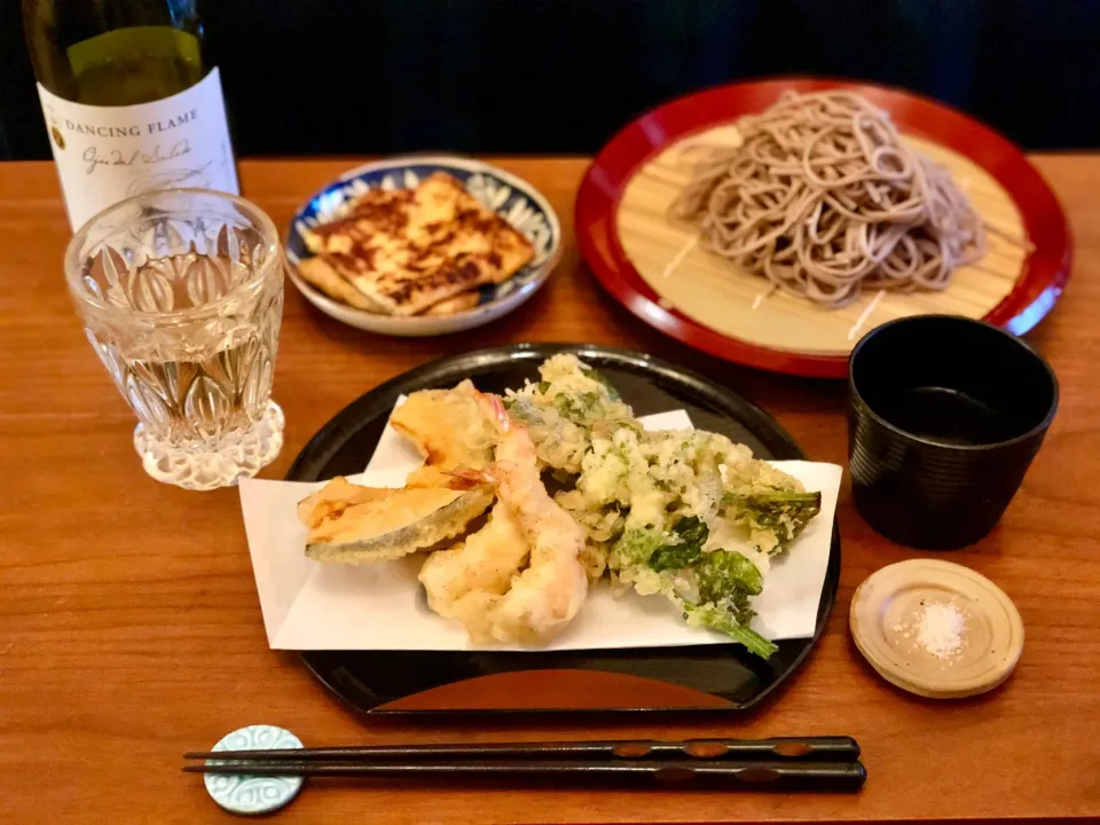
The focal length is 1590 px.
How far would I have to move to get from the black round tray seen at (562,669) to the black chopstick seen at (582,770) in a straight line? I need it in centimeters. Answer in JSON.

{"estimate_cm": 4.0}

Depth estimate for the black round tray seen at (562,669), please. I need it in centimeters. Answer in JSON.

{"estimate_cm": 56.4}

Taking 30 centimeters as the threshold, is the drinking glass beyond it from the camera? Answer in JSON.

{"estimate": true}

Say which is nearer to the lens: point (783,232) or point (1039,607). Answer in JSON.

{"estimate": "point (1039,607)"}

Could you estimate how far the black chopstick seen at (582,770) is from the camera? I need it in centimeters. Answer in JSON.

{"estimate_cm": 53.8}

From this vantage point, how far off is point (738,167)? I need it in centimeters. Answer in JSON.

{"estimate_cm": 78.0}

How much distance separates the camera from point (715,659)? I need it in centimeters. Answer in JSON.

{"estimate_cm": 56.6}

